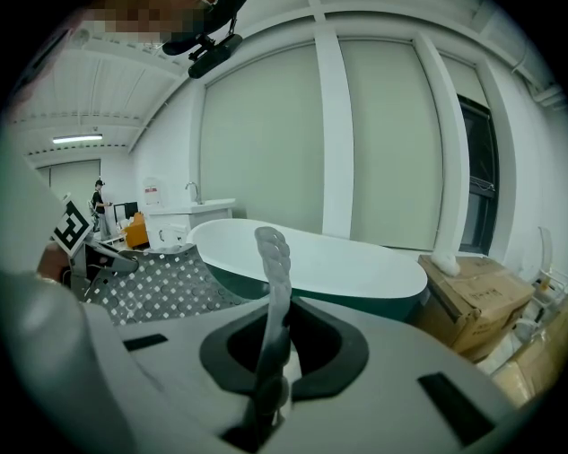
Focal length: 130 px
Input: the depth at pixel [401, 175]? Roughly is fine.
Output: about 32 in
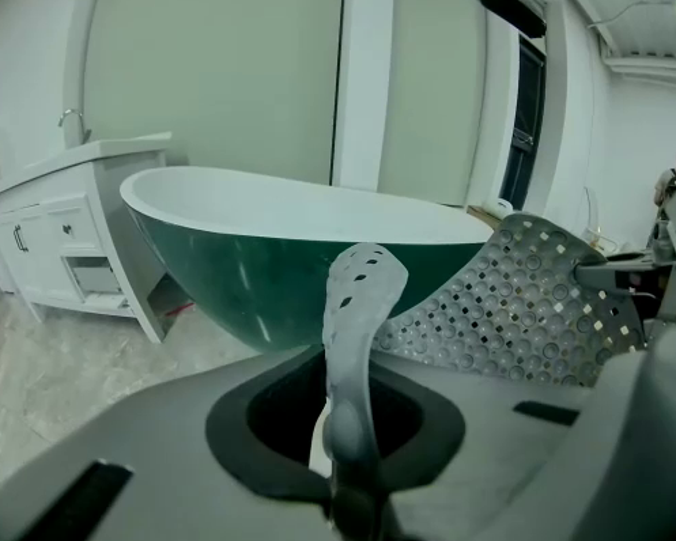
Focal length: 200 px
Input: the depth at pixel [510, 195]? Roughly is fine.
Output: about 62 in
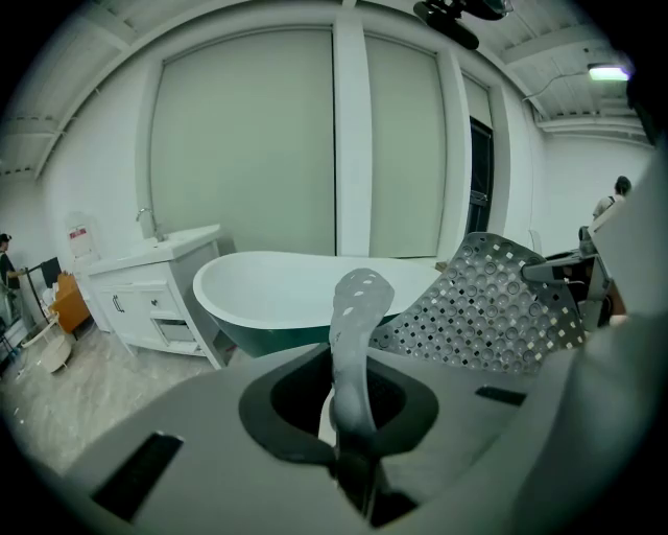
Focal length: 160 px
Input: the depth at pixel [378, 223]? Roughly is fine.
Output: about 48 in
